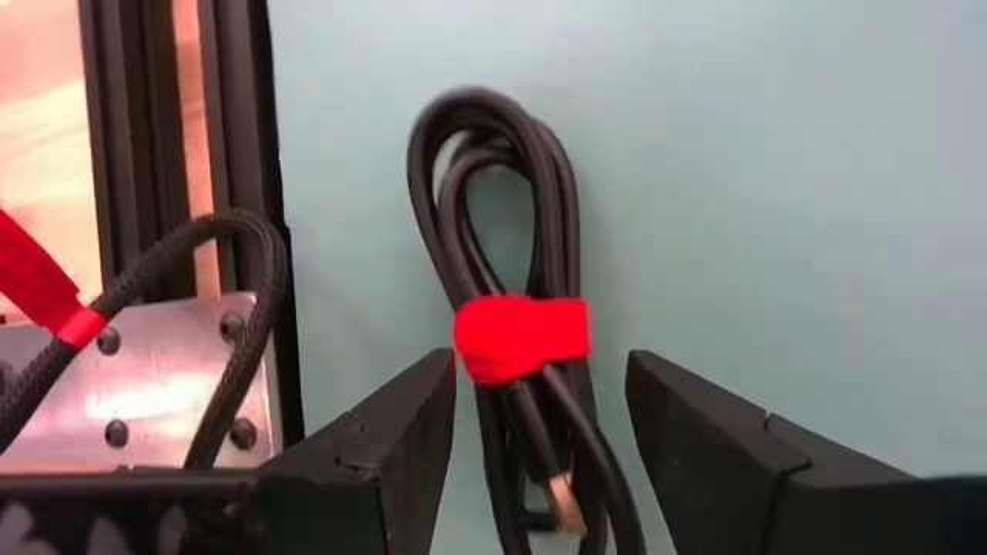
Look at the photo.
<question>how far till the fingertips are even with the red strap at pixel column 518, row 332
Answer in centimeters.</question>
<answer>approximately 1.3 centimeters</answer>
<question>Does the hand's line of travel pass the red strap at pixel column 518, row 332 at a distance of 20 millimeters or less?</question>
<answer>yep</answer>
